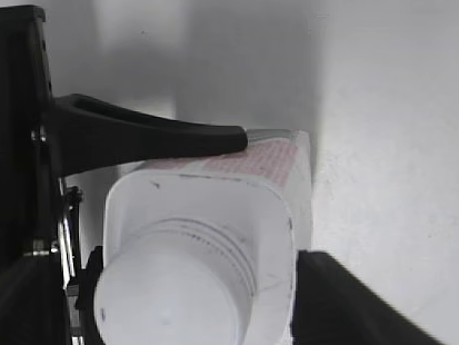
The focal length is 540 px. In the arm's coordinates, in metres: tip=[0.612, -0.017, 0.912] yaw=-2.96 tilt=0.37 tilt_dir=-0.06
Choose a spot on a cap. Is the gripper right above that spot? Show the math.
Cap: pixel (170, 313)
Where the gripper would land: (185, 276)
Gap right in the image ≈ -0.004 m
Gap up in the image ≈ -0.009 m
Image right, in the arm's axes = (cos(yaw), sin(yaw)) = (cos(-2.96), sin(-2.96)) = (-0.984, -0.181)
Image up, in the arm's axes = (-sin(yaw), cos(yaw)) = (0.181, -0.984)
Move = gap right × image right + gap up × image up = -0.004 × (-0.984, -0.181) + (-0.009) × (0.181, -0.984) = (0.002, 0.010) m
Goal = tip + move = (0.612, -0.017) + (0.002, 0.010) = (0.614, -0.007) m
Length of the move = √(0.002² + 0.010²) = 0.010 m
Lined up (within 0.02 m)? 0.010 < 0.02, so yes
